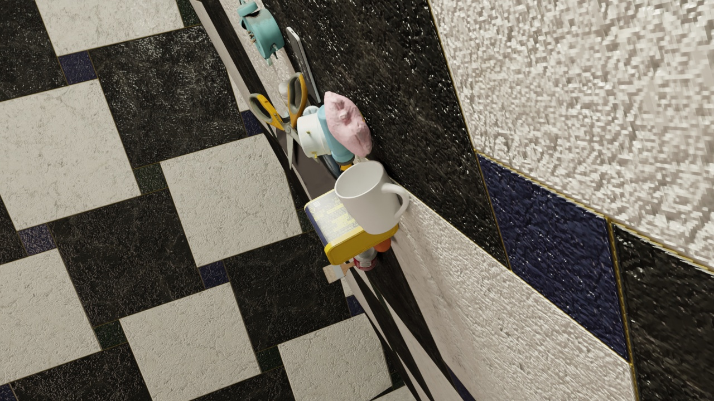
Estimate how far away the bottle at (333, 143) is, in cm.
86.4
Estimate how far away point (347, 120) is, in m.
0.698
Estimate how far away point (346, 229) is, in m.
0.868
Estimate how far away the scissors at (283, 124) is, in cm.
102.7
